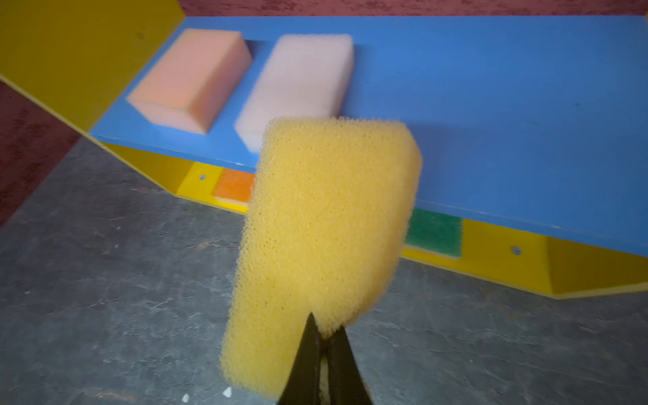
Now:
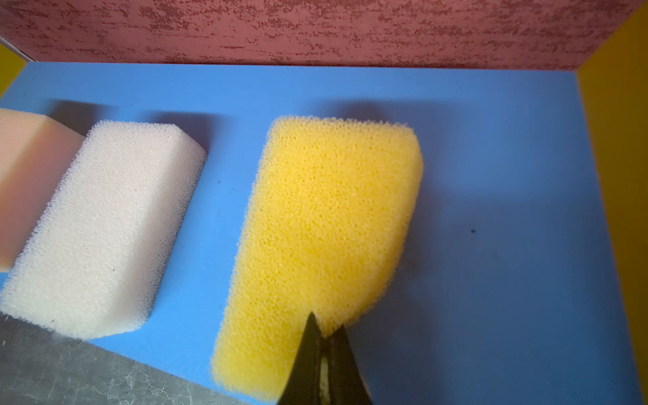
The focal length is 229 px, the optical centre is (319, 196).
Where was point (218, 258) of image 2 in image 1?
hidden
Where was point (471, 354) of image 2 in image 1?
[591, 171]
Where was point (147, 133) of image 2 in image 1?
[330, 38]
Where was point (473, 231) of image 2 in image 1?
[581, 105]
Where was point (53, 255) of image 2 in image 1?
[276, 101]
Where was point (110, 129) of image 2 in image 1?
[298, 38]
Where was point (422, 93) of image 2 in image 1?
[526, 30]
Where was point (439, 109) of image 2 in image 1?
[542, 39]
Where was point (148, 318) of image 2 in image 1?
hidden
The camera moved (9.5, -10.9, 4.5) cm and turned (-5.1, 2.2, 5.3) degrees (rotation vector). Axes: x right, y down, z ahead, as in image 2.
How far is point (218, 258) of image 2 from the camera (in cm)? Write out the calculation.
Match in image 1: hidden, so can't triangulate
Estimated depth ≈ 13.5 cm
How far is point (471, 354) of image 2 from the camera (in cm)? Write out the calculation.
Match in image 1: (591, 171)
Lens distortion: small, but non-square pixels can throw off triangulation
Estimated depth ≈ 10.1 cm
